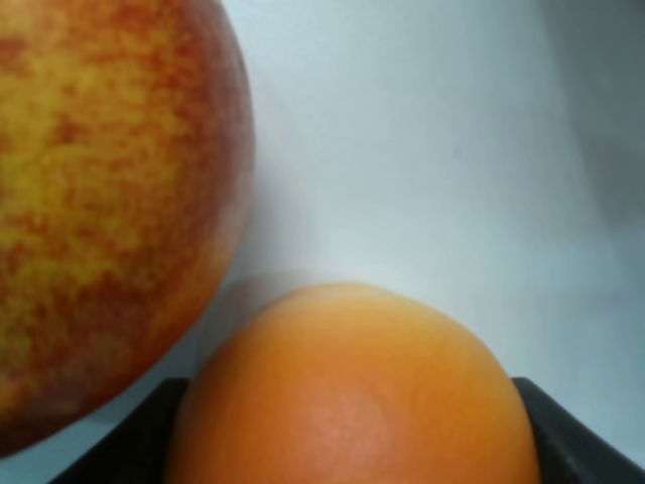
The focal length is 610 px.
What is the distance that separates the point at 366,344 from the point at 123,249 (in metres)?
0.04

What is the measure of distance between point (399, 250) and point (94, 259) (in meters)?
0.08

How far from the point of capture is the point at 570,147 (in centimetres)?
12.3

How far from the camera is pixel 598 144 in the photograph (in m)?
0.12

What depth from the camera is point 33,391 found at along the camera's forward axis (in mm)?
60

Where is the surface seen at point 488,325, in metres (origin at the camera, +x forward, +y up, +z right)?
(0.129, -0.017, 0.034)

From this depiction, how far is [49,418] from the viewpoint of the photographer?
0.06 meters

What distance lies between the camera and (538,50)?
0.390ft

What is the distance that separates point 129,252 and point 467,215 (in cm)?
8.1

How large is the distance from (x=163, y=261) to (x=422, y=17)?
0.08 m

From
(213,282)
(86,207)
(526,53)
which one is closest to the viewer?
(86,207)

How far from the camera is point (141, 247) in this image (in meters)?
0.06

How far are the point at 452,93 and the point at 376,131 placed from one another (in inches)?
0.64

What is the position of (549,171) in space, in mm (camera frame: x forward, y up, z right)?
(124, 14, 45)

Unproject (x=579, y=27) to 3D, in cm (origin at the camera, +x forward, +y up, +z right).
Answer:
(11.8, 4.1, 4.9)

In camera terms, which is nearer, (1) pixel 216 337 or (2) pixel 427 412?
(2) pixel 427 412

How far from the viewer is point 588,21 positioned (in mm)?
118

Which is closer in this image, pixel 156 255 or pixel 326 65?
pixel 156 255

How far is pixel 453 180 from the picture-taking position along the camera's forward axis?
0.12m

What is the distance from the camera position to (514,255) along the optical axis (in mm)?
127

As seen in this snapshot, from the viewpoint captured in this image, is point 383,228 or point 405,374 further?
point 383,228

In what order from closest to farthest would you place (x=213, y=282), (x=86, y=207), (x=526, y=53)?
(x=86, y=207) → (x=213, y=282) → (x=526, y=53)

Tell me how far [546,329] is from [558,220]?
0.91 inches
